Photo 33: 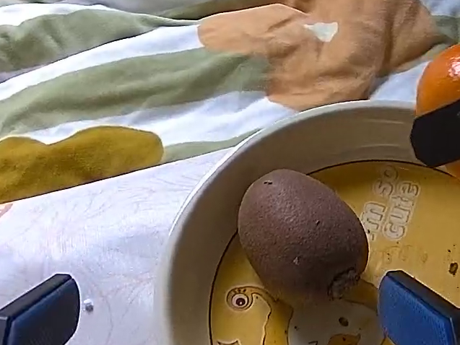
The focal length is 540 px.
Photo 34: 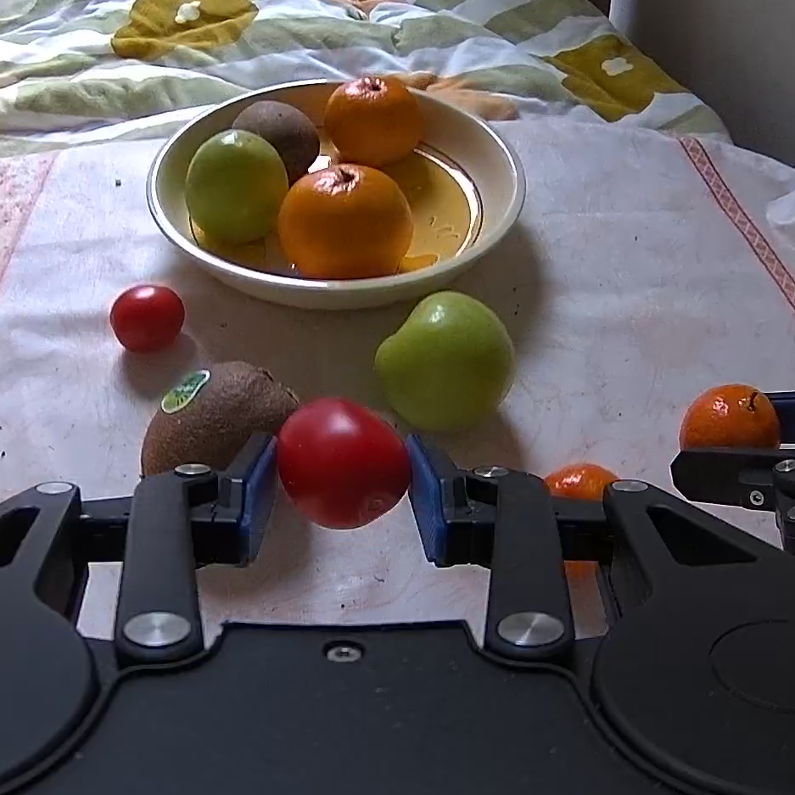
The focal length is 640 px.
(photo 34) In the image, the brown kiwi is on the left.
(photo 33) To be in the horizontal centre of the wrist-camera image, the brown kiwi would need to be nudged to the left.
